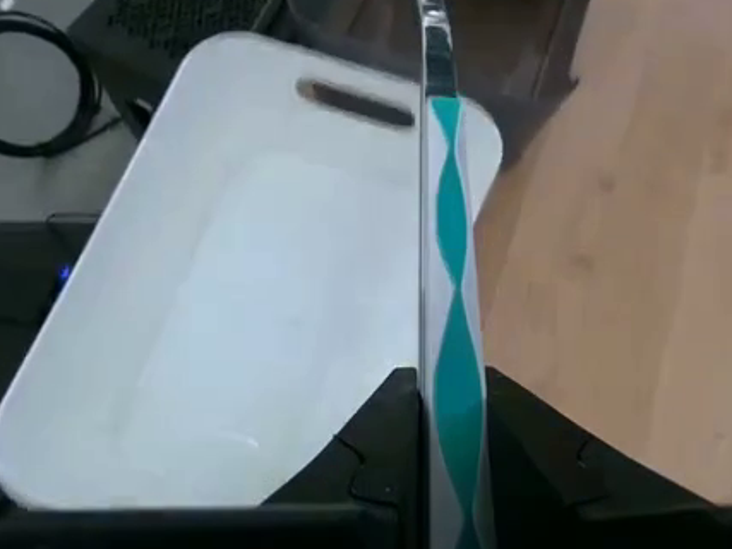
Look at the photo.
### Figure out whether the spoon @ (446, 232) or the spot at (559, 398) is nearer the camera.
The spoon @ (446, 232).

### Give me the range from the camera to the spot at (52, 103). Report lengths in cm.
Estimated at 126 cm.

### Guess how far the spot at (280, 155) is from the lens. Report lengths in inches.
Approximately 11 in.

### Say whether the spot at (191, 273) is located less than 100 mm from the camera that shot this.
nope

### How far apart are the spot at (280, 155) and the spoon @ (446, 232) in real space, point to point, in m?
It's about 0.21 m.

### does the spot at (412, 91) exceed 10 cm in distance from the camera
yep

